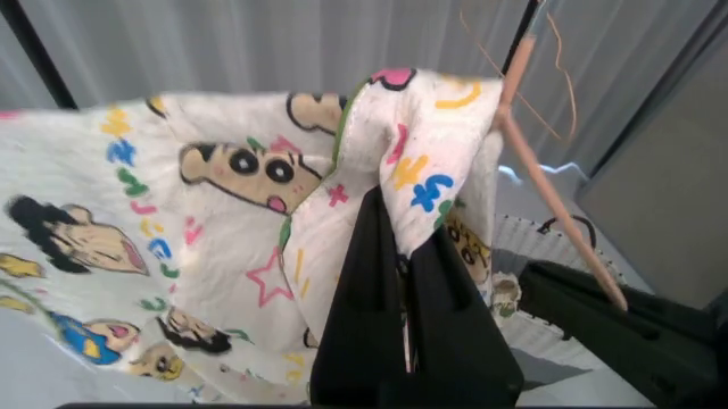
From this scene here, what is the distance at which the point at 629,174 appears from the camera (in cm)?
156.4

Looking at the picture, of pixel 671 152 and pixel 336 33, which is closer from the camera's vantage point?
pixel 336 33

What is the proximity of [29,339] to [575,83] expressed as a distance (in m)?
2.17

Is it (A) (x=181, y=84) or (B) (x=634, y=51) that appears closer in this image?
(A) (x=181, y=84)

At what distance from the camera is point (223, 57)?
3.751 ft

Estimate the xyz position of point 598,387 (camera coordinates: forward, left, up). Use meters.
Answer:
(1.212, -0.787, -0.590)

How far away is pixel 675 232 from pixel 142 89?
1969 millimetres

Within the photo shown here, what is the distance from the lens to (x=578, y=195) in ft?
5.90

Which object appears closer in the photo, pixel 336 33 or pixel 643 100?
pixel 336 33

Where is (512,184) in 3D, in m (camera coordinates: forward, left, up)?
(1.805, -0.744, 0.122)

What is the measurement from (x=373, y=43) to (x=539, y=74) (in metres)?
0.70

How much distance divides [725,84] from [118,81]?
198.6 cm

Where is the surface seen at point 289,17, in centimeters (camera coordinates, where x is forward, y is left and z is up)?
(109.4, 21.2, 57.4)

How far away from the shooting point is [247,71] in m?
1.19

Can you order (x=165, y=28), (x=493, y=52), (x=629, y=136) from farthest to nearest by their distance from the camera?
(x=629, y=136)
(x=493, y=52)
(x=165, y=28)

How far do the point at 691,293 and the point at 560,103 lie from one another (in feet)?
2.88

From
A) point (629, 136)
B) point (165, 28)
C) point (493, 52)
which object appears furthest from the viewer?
point (629, 136)

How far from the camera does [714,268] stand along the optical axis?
129.2 cm

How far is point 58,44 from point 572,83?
177.4 cm

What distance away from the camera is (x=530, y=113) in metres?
1.58

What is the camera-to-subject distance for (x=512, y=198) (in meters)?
1.78

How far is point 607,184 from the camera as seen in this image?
1.66 m

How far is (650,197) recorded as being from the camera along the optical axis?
1.49m
